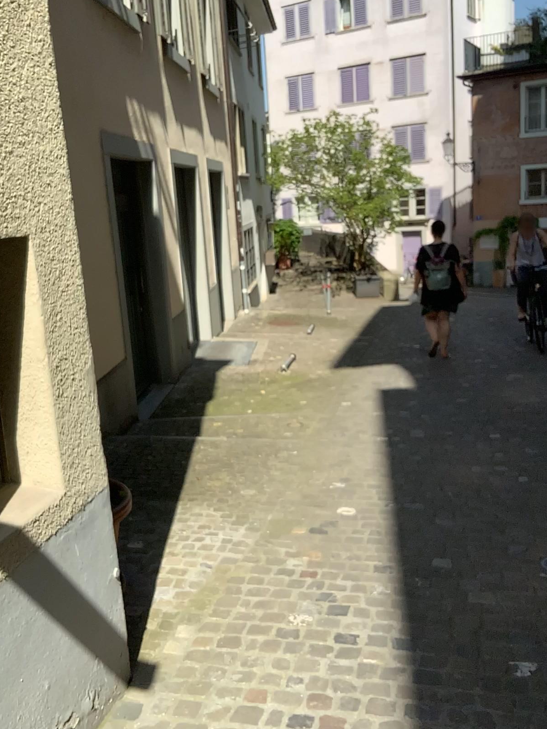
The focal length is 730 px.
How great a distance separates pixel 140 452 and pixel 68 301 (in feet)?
9.57

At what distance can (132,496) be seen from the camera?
414 centimetres

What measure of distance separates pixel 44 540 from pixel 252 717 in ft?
2.89

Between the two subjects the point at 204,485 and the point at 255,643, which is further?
the point at 204,485

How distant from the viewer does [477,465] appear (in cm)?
467

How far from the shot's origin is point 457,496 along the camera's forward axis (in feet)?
13.6

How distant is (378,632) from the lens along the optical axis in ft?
9.08

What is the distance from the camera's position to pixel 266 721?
2.29m

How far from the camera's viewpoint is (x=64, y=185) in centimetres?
209

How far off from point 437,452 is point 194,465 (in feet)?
5.42

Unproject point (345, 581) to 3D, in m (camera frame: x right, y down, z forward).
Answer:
(0.31, 0.94, 3.19)

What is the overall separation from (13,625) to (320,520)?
87.9 inches

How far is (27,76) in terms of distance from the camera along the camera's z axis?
1.94 m

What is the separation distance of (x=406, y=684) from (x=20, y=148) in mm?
2039

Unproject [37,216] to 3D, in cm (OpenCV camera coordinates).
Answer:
(-65, -41, 198)

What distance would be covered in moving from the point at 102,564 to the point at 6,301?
0.90m

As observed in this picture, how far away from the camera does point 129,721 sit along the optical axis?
232 centimetres

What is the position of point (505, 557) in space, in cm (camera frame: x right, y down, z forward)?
(105, 87, 336)

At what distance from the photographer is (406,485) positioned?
4.38 meters
